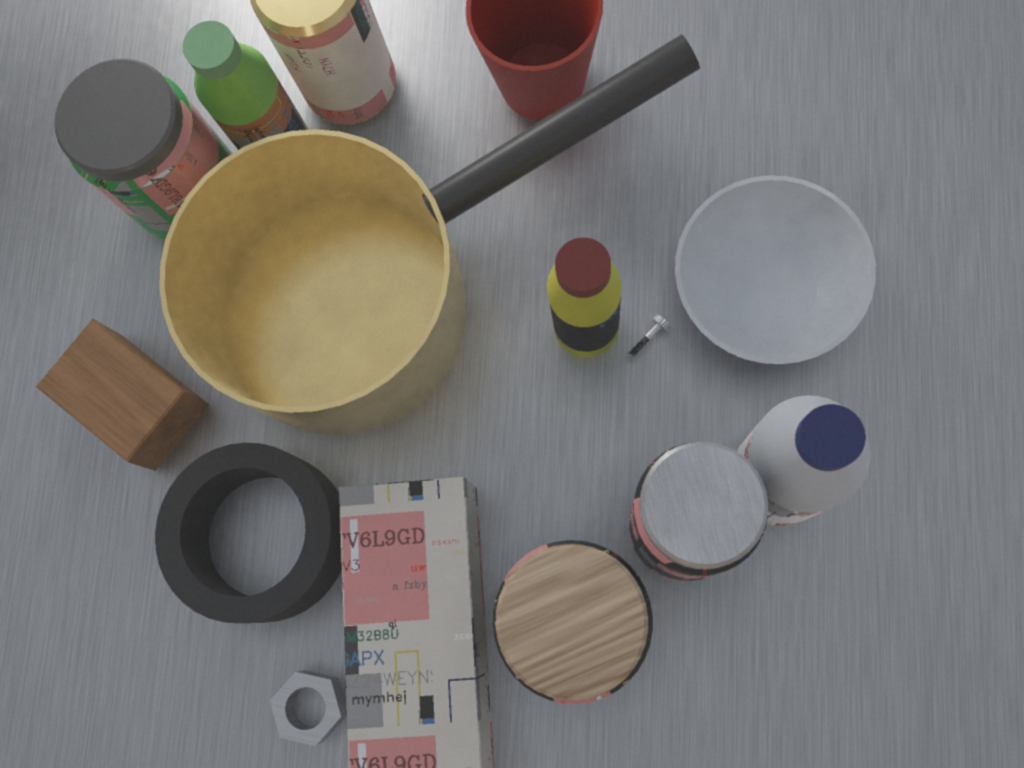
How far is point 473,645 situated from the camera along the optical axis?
588 millimetres

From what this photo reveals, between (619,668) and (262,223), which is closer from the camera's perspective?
(619,668)

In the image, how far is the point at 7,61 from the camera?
76.4 centimetres

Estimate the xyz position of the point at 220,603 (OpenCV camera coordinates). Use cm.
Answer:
(-17.0, 12.8, 62.1)

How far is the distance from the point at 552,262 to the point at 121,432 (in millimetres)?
291

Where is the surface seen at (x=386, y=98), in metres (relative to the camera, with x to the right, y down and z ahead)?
(-0.085, -0.194, 0.722)

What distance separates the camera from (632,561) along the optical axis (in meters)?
0.65

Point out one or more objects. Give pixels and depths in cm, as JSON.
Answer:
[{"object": "bolt", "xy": [650, 334], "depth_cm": 67.4}, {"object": "nut", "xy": [288, 713], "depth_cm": 63.8}]

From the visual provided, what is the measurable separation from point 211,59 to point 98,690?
0.39m

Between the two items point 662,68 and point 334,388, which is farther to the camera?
point 334,388

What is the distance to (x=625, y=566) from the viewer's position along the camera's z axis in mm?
558

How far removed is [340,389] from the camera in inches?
27.09

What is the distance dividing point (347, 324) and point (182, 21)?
10.30 inches

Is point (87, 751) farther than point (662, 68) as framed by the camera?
Yes

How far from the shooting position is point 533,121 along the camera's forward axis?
0.72 metres

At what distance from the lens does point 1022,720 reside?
0.62m

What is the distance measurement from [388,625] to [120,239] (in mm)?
335

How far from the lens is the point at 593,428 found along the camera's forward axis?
67.3cm
